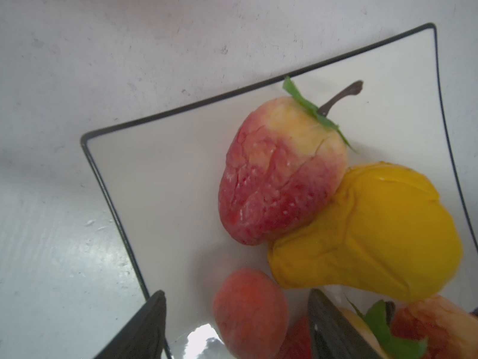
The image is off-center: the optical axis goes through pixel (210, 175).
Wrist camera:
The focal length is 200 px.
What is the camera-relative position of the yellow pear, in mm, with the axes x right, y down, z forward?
(62, 19, 82)
